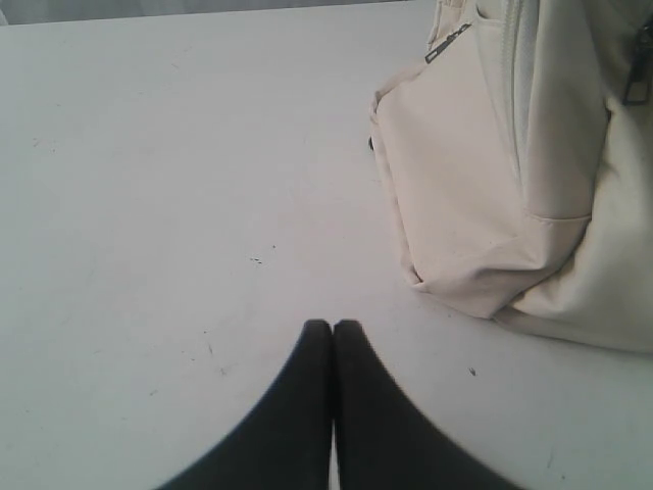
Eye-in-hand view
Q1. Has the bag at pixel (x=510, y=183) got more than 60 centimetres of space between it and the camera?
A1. no

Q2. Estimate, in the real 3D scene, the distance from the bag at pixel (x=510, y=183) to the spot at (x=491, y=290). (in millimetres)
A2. 56

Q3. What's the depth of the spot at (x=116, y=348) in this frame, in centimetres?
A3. 27.3

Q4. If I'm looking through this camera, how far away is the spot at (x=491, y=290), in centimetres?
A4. 25.7

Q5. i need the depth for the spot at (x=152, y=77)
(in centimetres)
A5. 53.9

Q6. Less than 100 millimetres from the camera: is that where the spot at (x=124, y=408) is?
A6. no

